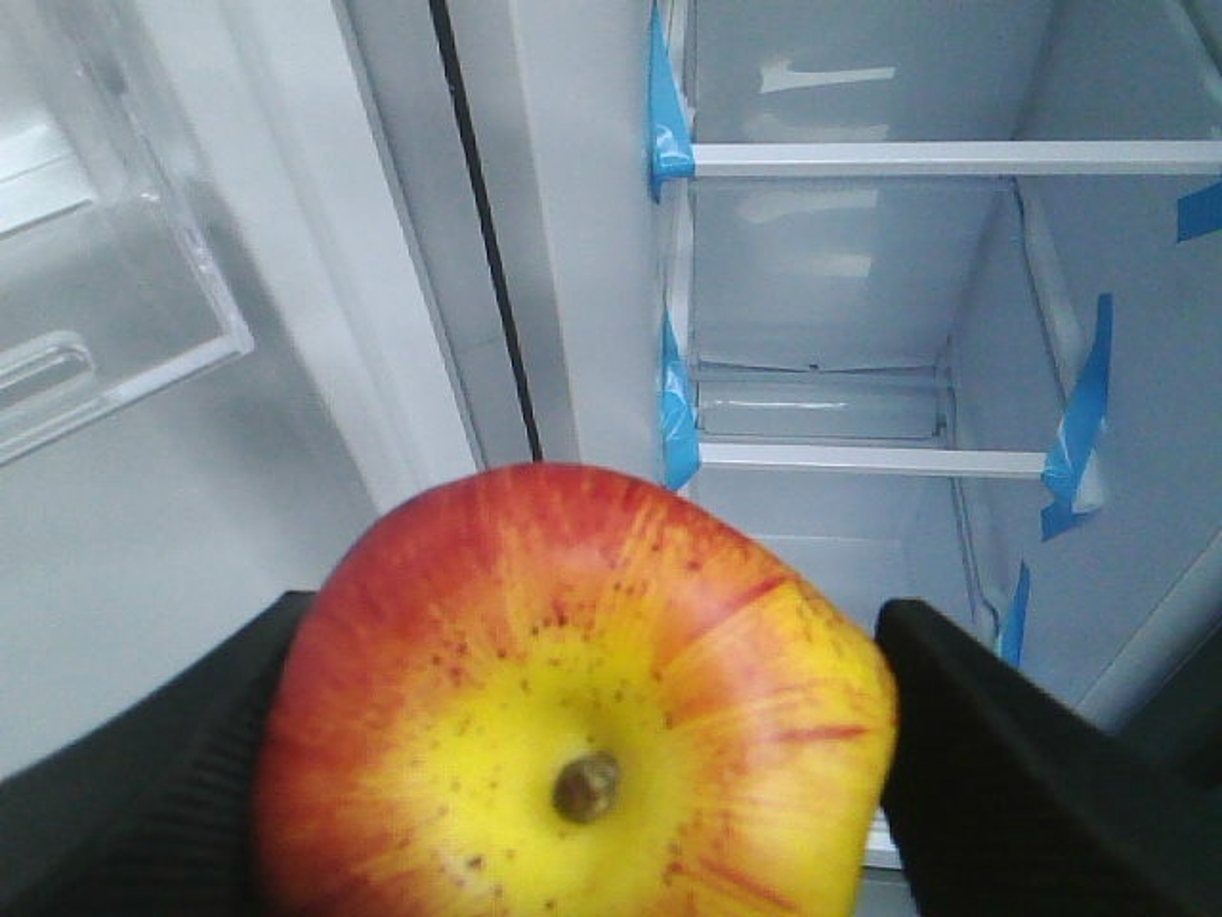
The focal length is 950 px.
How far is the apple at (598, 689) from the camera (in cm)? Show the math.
True span: about 6.3 cm
Endpoints: (279, 689), (894, 689)
Apparent span = 894 - 279 = 615 px
Distance from the camera = focal length * true span / apparent span = 950 * 6.3 / 615 = 9.7 cm
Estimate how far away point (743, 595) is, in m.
0.096
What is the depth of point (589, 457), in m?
0.432
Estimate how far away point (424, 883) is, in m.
0.083
